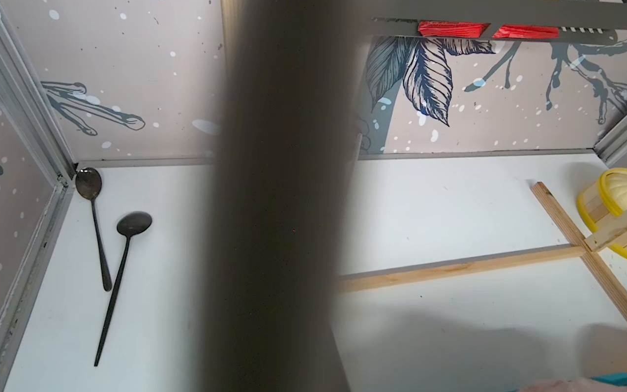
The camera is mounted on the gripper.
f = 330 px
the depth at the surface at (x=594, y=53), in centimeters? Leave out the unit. 65.9
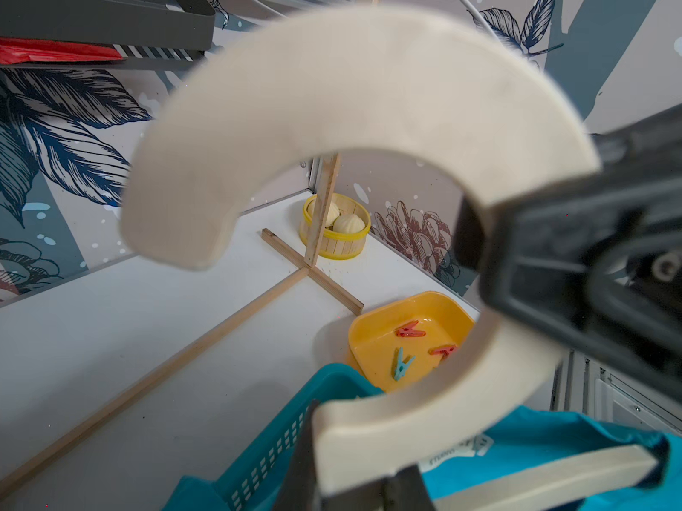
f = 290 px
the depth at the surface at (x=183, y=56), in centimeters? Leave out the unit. 32.3
